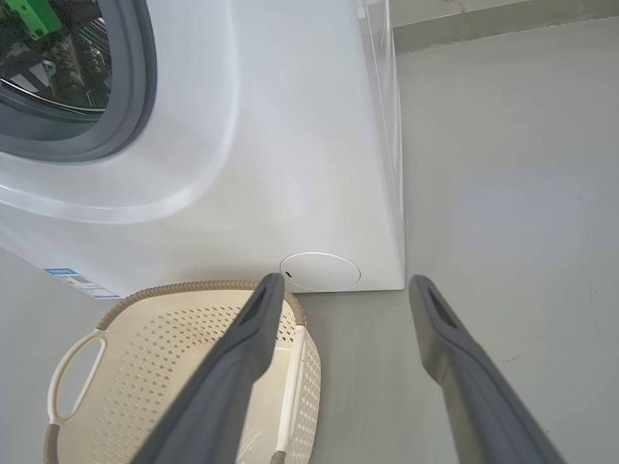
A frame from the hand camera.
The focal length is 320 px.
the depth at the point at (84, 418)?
0.363 metres

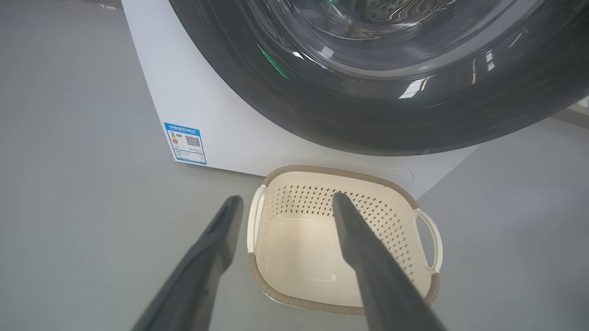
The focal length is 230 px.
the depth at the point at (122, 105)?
0.568 metres

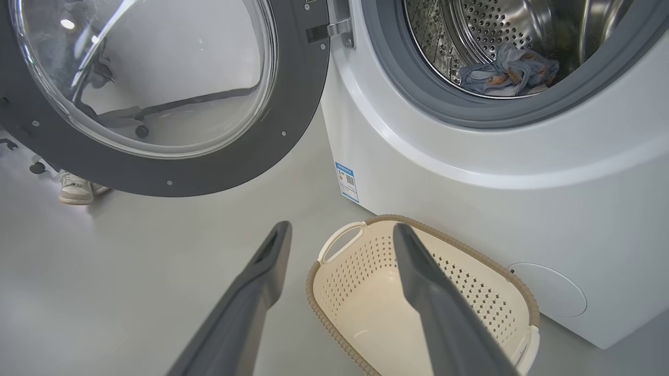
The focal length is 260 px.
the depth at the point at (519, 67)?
0.388 metres

